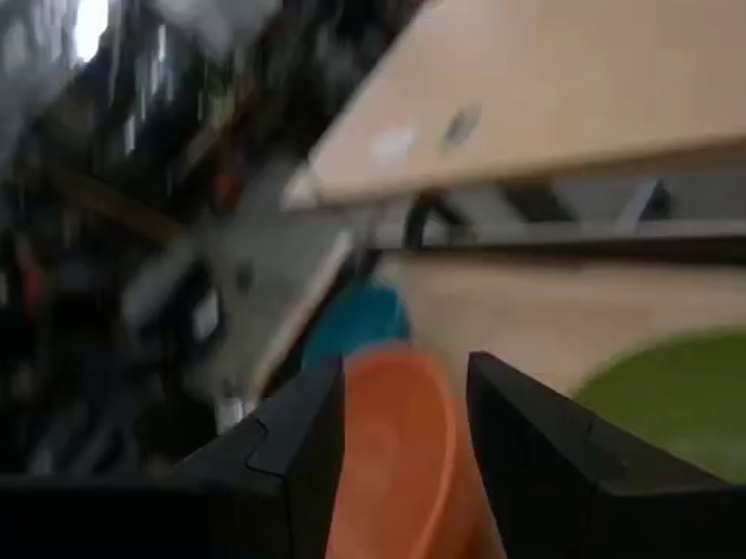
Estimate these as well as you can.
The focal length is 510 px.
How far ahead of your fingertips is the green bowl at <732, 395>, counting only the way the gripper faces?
Close to 5.0 inches.

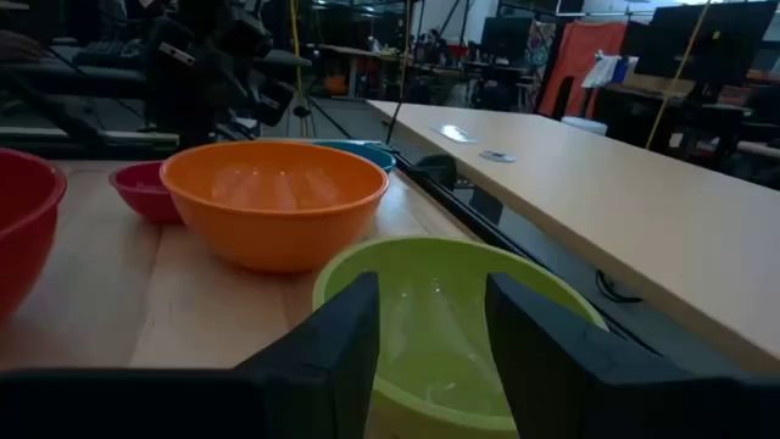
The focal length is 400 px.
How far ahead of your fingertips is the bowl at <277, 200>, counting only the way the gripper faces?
Close to 14.7 inches.

